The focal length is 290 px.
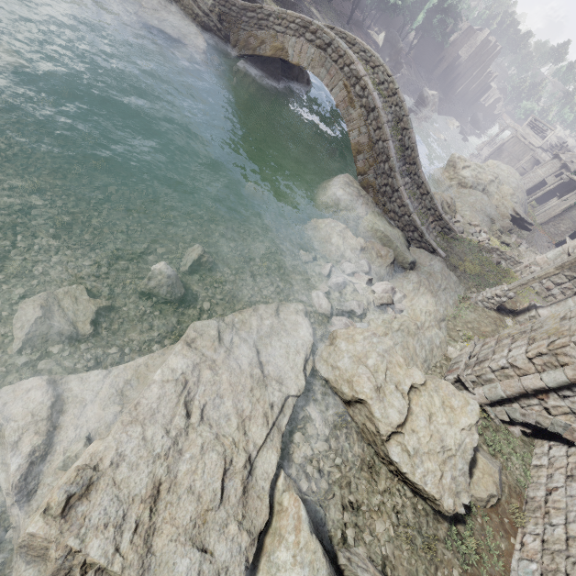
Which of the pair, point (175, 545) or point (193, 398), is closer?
point (175, 545)

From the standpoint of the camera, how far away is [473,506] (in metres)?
6.92

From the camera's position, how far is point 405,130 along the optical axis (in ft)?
53.2

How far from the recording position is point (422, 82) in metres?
62.1

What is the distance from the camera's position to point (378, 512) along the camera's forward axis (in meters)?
6.25

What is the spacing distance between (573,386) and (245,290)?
29.3 ft

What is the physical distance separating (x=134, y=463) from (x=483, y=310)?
13817mm

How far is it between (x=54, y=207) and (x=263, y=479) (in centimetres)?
852

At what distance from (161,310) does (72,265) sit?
93.5 inches

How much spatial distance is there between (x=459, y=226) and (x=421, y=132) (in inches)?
1130

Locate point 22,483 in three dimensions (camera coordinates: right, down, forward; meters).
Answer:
(-3.89, 2.87, 4.29)

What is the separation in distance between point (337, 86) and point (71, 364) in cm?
1505

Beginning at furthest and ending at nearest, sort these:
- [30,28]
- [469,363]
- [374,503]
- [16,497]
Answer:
1. [30,28]
2. [469,363]
3. [374,503]
4. [16,497]

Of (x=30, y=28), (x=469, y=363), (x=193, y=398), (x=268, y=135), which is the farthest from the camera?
(x=268, y=135)

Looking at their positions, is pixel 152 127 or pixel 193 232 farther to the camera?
pixel 152 127

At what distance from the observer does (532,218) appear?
115 feet

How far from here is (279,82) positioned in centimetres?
1682

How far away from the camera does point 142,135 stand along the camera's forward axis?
11.2 metres

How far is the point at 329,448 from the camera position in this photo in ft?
22.4

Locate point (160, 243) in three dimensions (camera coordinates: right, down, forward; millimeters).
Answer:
(-3825, -1334, 8822)

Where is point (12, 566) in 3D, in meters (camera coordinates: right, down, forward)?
(-3.87, 3.91, 4.10)

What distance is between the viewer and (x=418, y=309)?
36.8 feet

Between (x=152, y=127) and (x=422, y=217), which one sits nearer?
(x=152, y=127)
